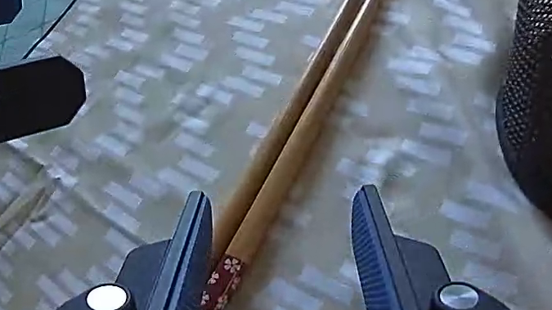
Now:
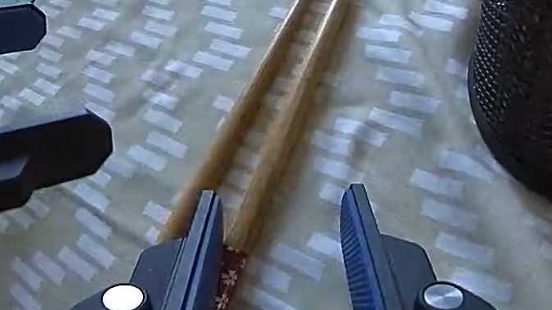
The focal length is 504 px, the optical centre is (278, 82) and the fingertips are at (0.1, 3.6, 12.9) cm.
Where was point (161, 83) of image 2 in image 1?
[192, 108]
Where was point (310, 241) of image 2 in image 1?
[341, 268]
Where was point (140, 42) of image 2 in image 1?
[170, 66]
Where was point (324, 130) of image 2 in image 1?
[353, 159]
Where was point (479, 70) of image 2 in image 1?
[509, 106]
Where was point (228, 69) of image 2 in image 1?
[260, 95]
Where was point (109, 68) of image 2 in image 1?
[139, 90]
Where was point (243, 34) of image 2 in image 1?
[274, 62]
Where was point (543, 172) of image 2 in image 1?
out of view
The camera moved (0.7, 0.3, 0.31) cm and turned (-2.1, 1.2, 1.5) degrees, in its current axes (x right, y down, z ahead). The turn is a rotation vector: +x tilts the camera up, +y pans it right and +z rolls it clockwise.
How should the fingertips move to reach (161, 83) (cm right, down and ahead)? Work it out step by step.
Same point in image 1: (192, 108)
Lens distortion: small
With the camera's turn undone = (192, 108) rotated by (2.1, -1.2, -1.5) degrees = (182, 92)
Shift in x = 182 − 161 = 21 px
Pixels from centre = 182 − 278 = -96 px
Depth = (focal length × move right − pixels from centre × move ahead) / shift = (504 × 0.7 − (-96) × 0.31) / 21 = (352.8 − (-29.76)) / 21 = 382.56 / 21 = 18.2 cm
Right of the camera = (x − centre x) × depth / focal length = (161 − 278) × 18.2 / 504 = -4.2 cm
Down from the camera = (y − centre y) × depth / focal length = (83 − 82) × 18.2 / 504 = 0.0 cm
From the fingertips = (right, down, depth) − fingertips = (-4.2, 0.0, 18.2) − (0.1, 3.6, 12.9) = (-4.3, -3.6, 5.3) cm
Between the fingers? no
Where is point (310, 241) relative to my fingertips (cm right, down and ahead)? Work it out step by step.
Same point in image 1: (341, 268)
Lens distortion: too large to triangulate
Depth by eye ≈ 12.7 cm
Right of the camera ≈ 0.8 cm
Down from the camera ≈ 4.2 cm
From the fingertips = (right, down, depth) − fingertips = (0.8, 4.2, 12.7) − (0.1, 3.6, 12.9) = (0.7, 0.6, -0.2) cm
Between the fingers? yes
